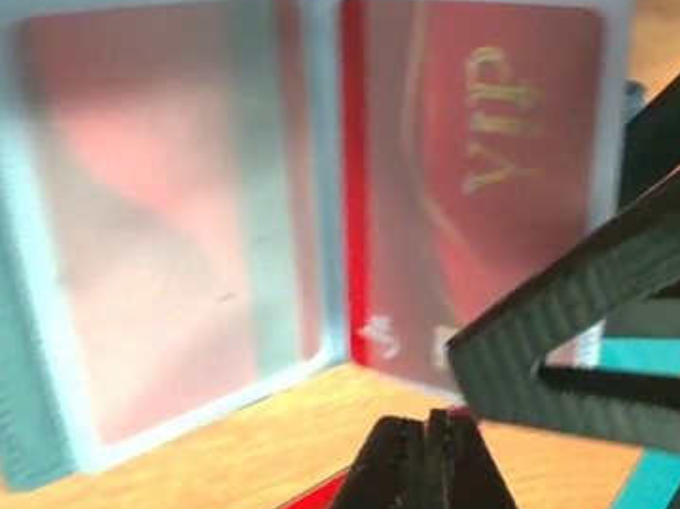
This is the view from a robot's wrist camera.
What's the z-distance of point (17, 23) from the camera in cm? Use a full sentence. The range from the camera to point (17, 23) is 12.2 centimeters.
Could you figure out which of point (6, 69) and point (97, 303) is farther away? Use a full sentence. Between point (6, 69) and point (97, 303), the one lying at greater depth is point (97, 303).
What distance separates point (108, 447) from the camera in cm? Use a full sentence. The depth of point (108, 447) is 15.9 centimeters.
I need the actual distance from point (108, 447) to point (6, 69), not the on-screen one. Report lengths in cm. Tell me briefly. Straight-line distance, point (108, 447) to point (6, 69): 7.8 centimeters.
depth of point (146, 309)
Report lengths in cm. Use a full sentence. From the viewpoint of this photo, point (146, 309) is 15.1 centimeters away.
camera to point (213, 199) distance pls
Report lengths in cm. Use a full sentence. The distance from the camera to point (213, 199) comes out to 14.9 centimeters.
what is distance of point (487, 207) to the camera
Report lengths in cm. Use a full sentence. The z-distance from the camera to point (487, 207) is 14.3 centimeters.
